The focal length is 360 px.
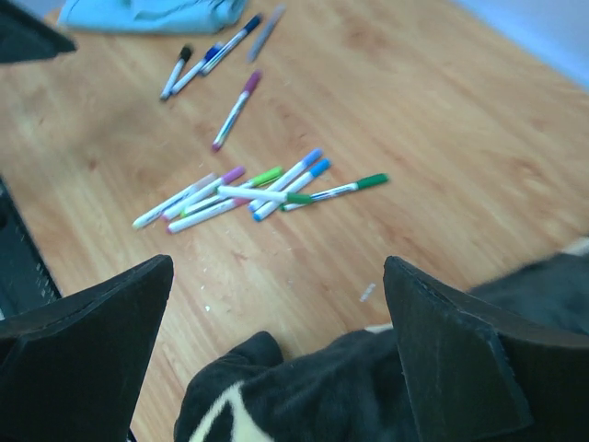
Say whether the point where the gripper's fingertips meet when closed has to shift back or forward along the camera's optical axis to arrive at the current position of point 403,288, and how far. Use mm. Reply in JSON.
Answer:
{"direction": "back", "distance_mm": 24}

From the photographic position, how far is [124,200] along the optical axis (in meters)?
0.484

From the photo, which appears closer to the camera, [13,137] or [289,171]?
[289,171]

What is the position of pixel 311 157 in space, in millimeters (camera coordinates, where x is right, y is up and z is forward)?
(26, 81, 473)

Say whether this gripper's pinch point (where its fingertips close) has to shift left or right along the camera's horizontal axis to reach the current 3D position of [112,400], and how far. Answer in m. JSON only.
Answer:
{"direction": "left", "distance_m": 0.045}

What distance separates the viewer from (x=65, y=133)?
1.754 feet

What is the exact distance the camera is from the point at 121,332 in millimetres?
106

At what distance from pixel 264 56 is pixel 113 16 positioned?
0.872ft

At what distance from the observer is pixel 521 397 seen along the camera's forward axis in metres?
0.062

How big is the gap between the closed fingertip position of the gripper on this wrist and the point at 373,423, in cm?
14.6

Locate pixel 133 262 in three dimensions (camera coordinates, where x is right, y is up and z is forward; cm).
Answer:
(-19.9, -5.6, 45.0)

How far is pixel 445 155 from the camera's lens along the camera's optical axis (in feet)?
1.528

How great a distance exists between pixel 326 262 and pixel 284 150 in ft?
0.545

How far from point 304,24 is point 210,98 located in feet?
0.651

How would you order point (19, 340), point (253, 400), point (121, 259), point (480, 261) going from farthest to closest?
point (121, 259), point (480, 261), point (253, 400), point (19, 340)

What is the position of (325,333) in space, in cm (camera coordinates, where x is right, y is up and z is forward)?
(3.7, -12.8, 39.9)

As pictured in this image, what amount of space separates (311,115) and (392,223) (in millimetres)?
192

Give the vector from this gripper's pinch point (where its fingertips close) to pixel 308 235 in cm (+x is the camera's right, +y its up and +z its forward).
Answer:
(2.7, -0.1, 29.4)

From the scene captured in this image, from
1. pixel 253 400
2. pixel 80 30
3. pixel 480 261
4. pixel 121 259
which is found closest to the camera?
pixel 253 400

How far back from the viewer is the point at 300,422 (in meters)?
0.232

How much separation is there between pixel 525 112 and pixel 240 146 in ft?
1.274

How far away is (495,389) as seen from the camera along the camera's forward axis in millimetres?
69

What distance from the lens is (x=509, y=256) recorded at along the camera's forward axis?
0.412m

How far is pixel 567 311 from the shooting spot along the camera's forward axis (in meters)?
0.245

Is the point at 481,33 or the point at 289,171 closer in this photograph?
the point at 289,171

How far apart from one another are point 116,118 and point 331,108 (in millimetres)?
323

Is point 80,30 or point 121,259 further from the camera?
point 80,30
